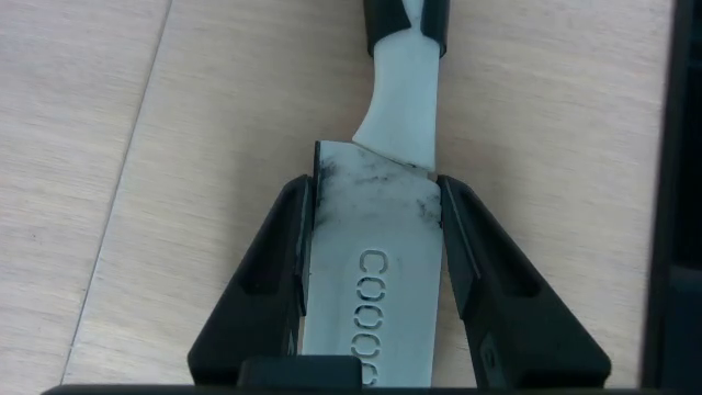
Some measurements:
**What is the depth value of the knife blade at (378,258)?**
118 mm

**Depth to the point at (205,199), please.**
130 mm

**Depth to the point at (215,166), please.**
131 mm

